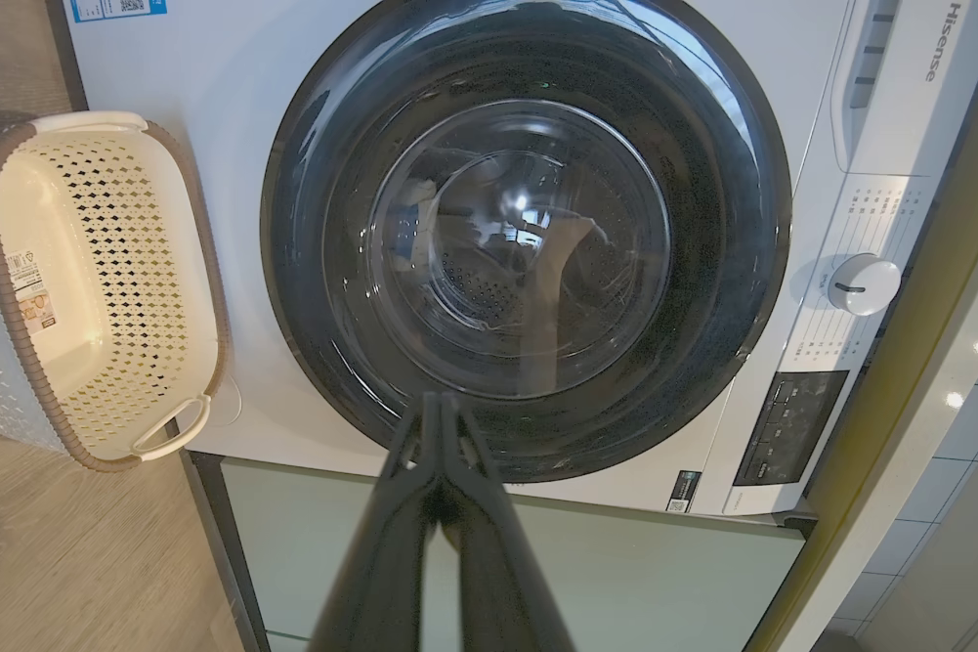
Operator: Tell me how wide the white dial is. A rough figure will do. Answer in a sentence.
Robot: It's about 2 inches across.
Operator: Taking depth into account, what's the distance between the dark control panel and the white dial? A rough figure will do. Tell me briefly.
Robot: Roughly 6 inches.
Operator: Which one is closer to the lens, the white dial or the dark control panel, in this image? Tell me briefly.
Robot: The white dial, I think.
